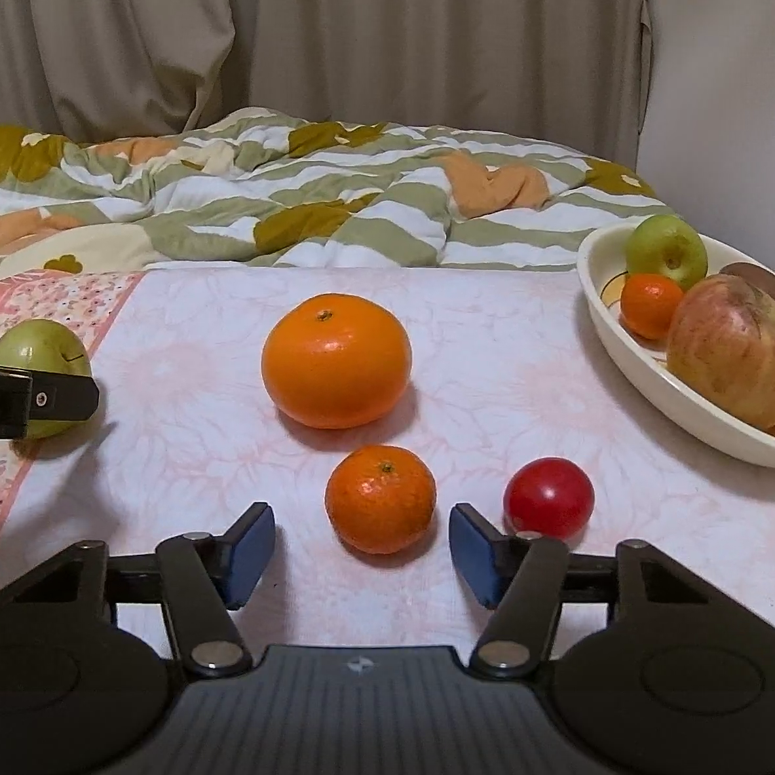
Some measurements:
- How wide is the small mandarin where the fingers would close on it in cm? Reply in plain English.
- The physical width of the small mandarin comes out to 3.6cm.
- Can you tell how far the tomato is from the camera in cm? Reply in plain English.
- Seen from the camera, the tomato lies at a depth of 14.9cm.
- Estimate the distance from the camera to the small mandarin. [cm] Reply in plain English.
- The small mandarin lies at roughly 14.7cm from the camera.
